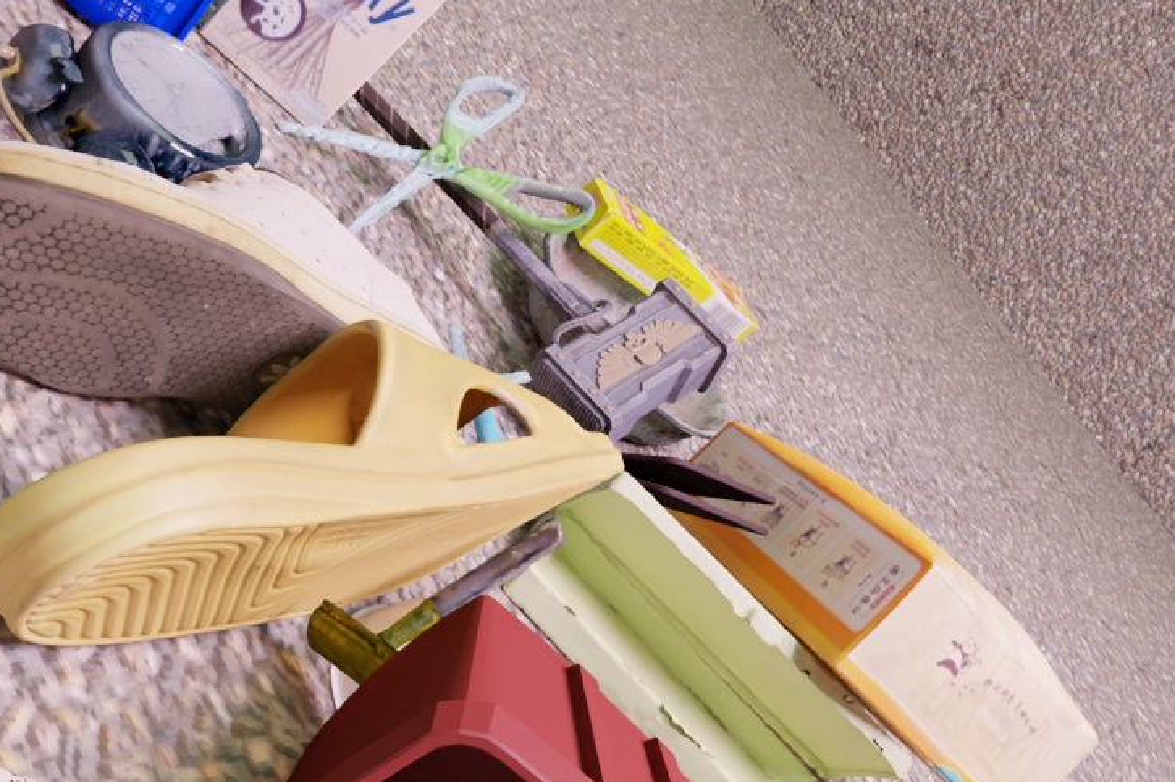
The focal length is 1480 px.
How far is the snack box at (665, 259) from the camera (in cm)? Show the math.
Endpoints: (585, 190), (757, 326)
Real span ≈ 13.6 cm
Span in pixels = sqrt((757 - 585)^2 + (326 - 190)^2) = 219 px
Depth = focal length * real span / span in pixels = 1480 * 13.6 / 219 = 91.9 cm
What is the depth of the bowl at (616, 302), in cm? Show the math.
Endpoints: (543, 241), (722, 426)
Real span ≈ 15.2 cm
Span in pixels = sqrt((722 - 543)^2 + (426 - 241)^2) = 257 px
Depth = focal length * real span / span in pixels = 1480 * 15.2 / 257 = 87.5 cm
